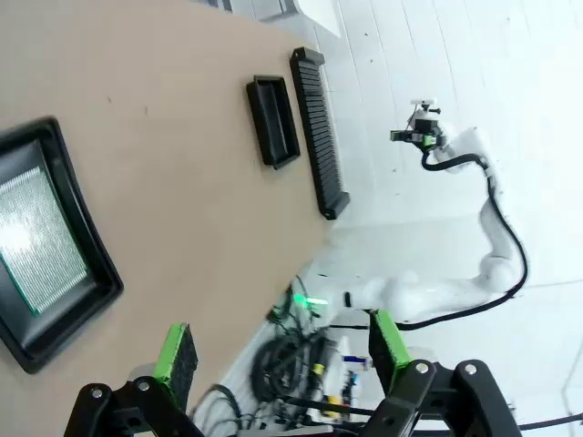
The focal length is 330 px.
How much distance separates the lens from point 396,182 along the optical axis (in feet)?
6.46

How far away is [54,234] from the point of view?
25.6 cm

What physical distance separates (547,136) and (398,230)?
3.772 feet

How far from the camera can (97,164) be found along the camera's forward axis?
0.31 meters

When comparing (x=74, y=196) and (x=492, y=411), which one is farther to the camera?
(x=74, y=196)

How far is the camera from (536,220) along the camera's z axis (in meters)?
1.64

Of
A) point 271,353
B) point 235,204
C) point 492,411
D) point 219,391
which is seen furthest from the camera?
point 271,353

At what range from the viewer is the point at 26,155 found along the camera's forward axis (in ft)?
0.75

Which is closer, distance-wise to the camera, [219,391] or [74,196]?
[74,196]

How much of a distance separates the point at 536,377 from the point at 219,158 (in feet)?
9.70

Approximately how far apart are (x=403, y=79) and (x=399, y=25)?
0.34 m

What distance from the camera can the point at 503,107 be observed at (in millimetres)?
1560

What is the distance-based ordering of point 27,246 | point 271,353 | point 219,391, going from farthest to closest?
point 271,353 > point 219,391 > point 27,246

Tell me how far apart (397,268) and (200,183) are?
6.232 feet

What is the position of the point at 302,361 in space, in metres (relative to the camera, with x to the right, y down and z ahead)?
(0.042, 0.462, 1.028)

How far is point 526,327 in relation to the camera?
186.4 centimetres

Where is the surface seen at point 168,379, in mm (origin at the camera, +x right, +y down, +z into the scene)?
(-42, 54, 99)

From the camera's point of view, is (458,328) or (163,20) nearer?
(163,20)

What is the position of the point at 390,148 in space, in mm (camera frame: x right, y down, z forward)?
(612, -452, 1918)

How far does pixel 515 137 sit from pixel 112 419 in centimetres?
211.8

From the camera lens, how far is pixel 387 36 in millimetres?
1679

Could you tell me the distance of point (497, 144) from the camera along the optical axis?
1639mm

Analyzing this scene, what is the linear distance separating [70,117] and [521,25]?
2.17 metres
